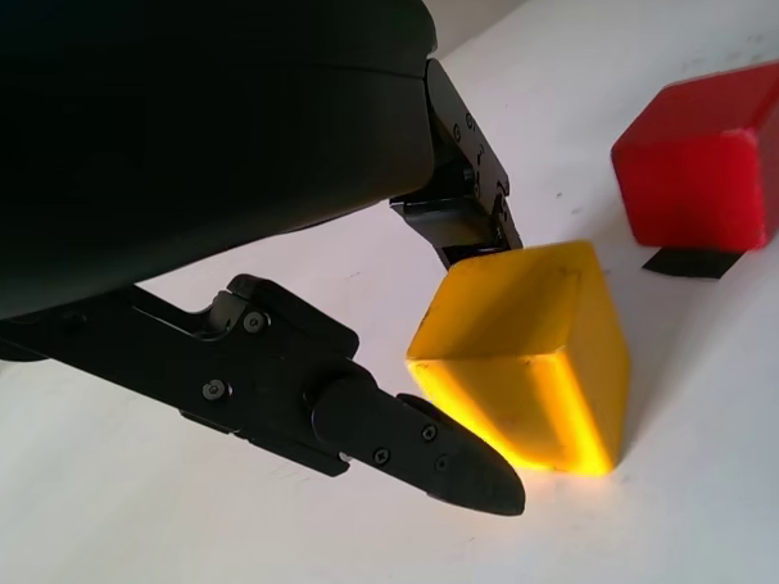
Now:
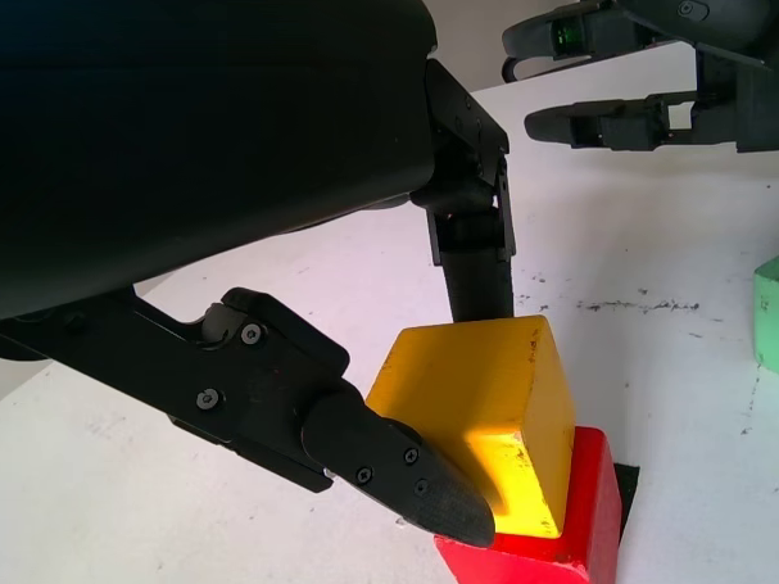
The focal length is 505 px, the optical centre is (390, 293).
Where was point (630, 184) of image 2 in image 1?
out of view
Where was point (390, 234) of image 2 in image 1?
[604, 38]
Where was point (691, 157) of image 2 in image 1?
out of view
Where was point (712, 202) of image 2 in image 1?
out of view
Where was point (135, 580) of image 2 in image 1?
[353, 266]
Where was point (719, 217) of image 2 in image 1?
out of view
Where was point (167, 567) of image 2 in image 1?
[377, 258]
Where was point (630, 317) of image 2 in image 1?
out of view
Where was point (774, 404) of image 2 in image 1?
out of view
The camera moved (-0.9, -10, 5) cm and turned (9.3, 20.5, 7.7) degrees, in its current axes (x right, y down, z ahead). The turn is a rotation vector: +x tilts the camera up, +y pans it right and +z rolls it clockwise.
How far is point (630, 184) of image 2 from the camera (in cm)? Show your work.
Same point in image 1: out of view, so can't triangulate
Depth ≈ 33.7 cm
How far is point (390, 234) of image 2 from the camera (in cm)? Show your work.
Same point in image 1: (604, 38)
Lens distortion: small
Without the rotation = (604, 38) rotated by (-9.3, -20.5, -7.7) degrees = (379, 136)
Shift in y = 136 - 234 = -98 px
Pixels from centre = 136 - 293 = -157 px
Depth = (focal length * move down - pixels from centre * move ahead) / shift = (505 * (-10) - (-157) * 5) / (-98) = (-5050 - (-785)) / (-98) = -4265 / (-98) = 43.5 cm
